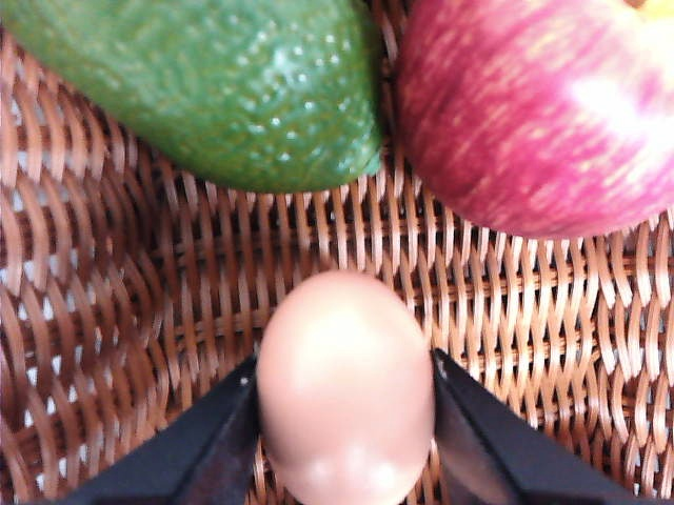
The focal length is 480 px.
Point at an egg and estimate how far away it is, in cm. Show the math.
Pixel: (344, 368)
Endpoints: (258, 388), (432, 388)
Size in the image = 432 − 258 = 174 px
Real size ≈ 3.9 cm
Distance = focal length × real size / size in the image = 480 × 3.9 / 174 = 10.8 cm
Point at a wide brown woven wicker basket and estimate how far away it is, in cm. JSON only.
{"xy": [145, 274], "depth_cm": 12.6}
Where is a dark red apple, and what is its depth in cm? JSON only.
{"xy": [534, 105], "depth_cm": 7.2}
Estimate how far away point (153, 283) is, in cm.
12.7
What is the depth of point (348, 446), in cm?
9.9
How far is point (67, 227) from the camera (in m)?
0.10
